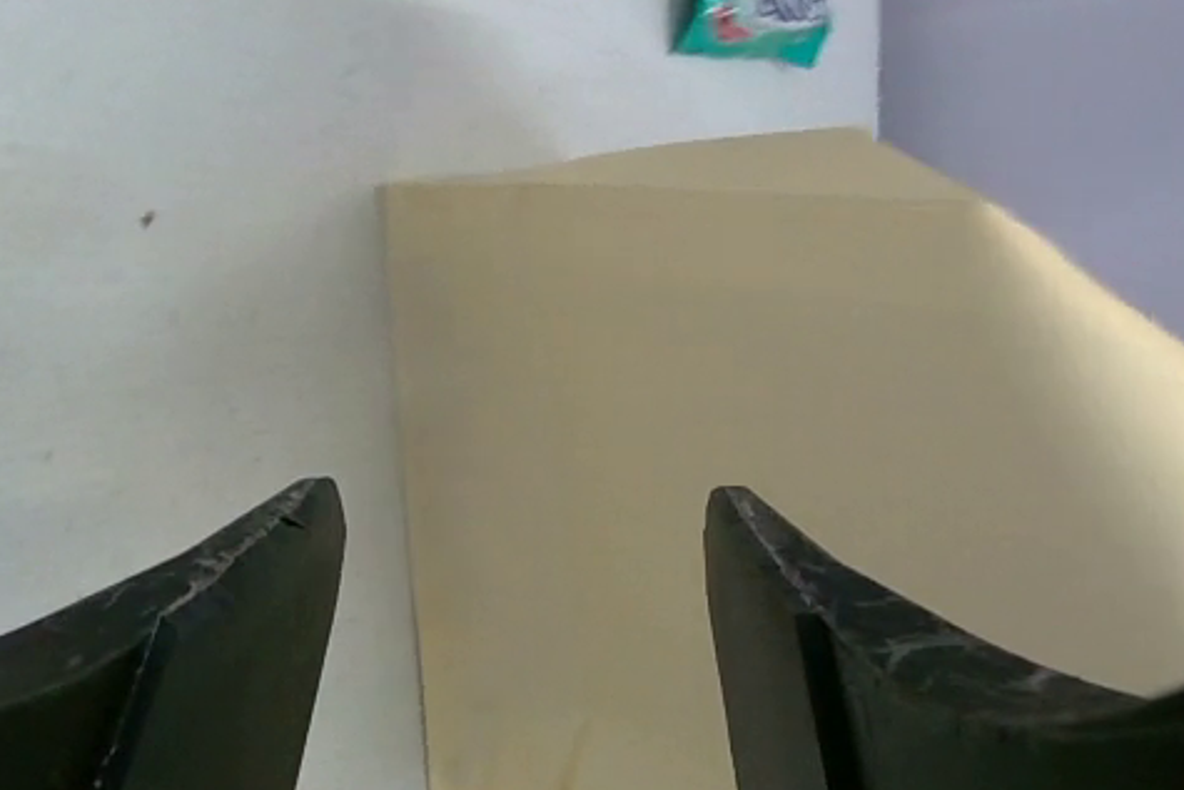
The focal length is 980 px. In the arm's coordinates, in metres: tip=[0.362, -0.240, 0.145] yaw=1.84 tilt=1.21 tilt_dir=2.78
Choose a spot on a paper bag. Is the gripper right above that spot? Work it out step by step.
Paper bag: pixel (791, 317)
Going straight down, the gripper lands at: (59, 460)
Error right in the picture ≈ 0.101 m
Error up in the picture ≈ 0.032 m
Picture right, in the arm's axes = (cos(yaw), sin(yaw)) = (cos(1.84), sin(1.84)) = (-0.266, 0.964)
Picture up, in the arm's axes = (-sin(yaw), cos(yaw)) = (-0.964, -0.266)
Move = error right × picture right + error up × picture up = 0.101 × (-0.266, 0.964) + 0.032 × (-0.964, -0.266) = (-0.058, 0.089) m
Target = tip + move = (0.362, -0.240) + (-0.058, 0.089) = (0.304, -0.151) m
Length of the move = √((-0.058)² + 0.089²) = 0.106 m
Lined up (within 0.02 m)? 0.106 ≥ 0.02, so no
